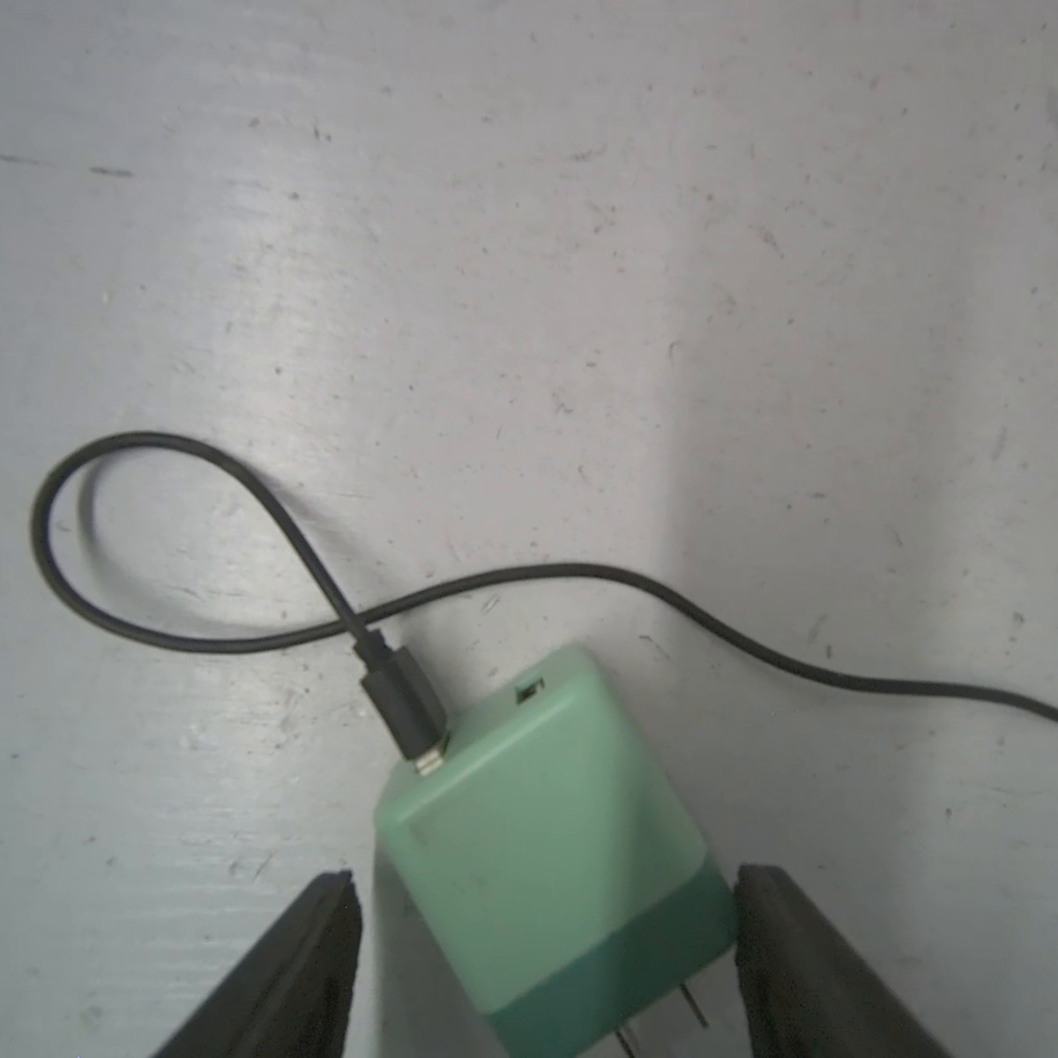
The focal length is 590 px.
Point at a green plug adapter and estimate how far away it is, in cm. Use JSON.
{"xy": [546, 846], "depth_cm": 8.2}
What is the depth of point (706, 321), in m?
0.11
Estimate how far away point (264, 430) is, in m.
0.10
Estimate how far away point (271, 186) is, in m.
0.10
